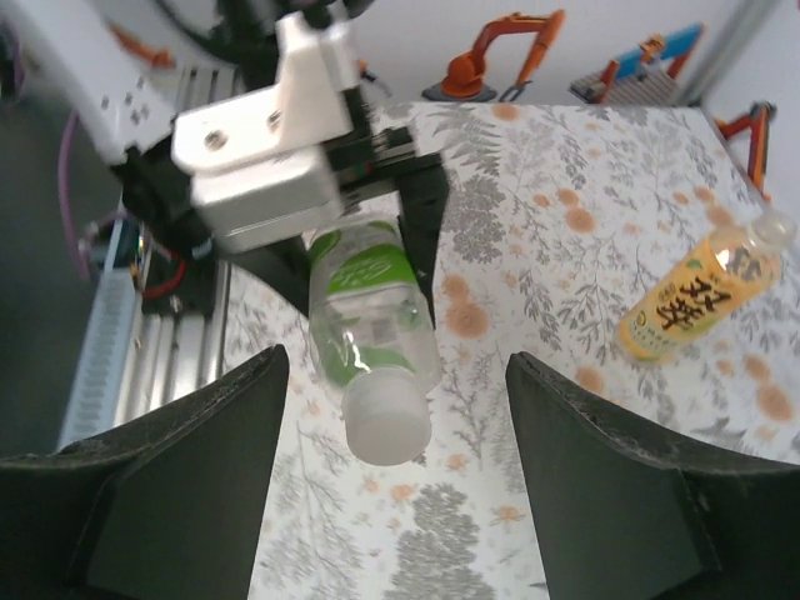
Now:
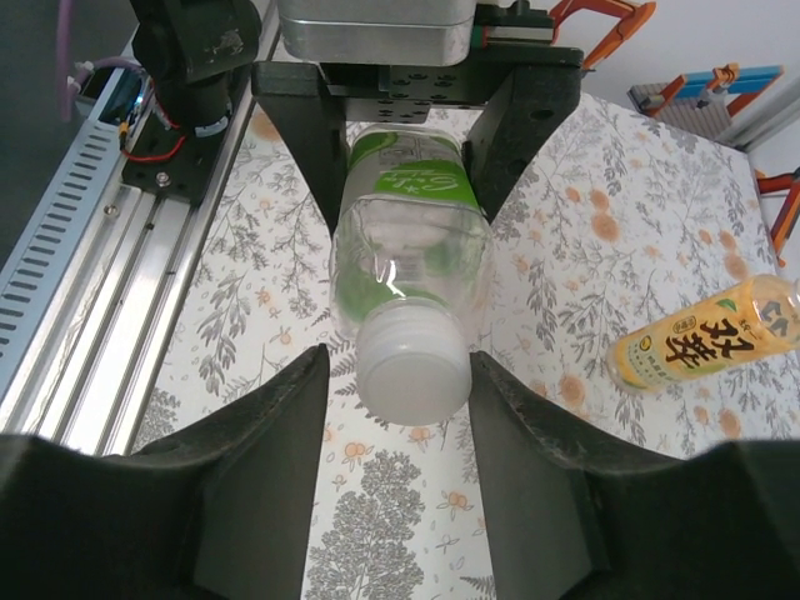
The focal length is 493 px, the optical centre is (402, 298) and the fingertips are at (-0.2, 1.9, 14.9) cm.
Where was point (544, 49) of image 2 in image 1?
[412, 159]
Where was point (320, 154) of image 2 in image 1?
[282, 273]
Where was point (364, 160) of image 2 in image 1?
[318, 265]
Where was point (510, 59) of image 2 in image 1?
[392, 174]
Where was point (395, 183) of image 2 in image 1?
[342, 280]
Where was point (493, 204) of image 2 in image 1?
[428, 263]
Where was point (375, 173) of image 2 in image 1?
[327, 275]
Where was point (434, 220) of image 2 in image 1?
[375, 304]
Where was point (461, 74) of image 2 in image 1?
[363, 190]
